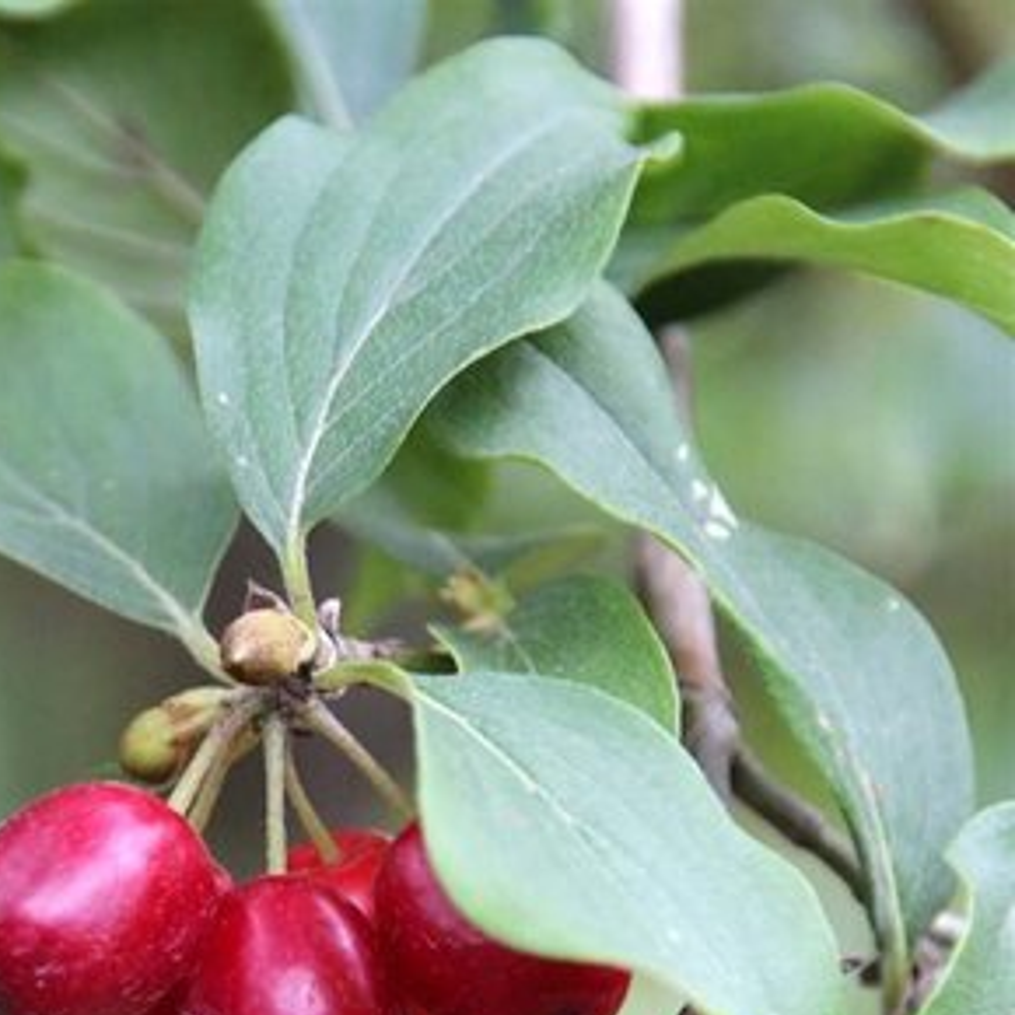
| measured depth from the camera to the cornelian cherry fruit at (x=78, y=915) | 0.236 meters. |
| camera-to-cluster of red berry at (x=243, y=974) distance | 0.237 meters. |
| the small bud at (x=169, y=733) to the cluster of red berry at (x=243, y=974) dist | 0.021 meters. |
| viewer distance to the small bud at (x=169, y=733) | 0.251 meters. |
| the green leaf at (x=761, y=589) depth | 0.261 meters. |
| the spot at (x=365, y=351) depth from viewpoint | 0.255 meters. |
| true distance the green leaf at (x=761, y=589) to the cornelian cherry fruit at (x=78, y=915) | 0.051 meters. |
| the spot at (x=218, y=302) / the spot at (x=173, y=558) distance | 0.023 meters. |
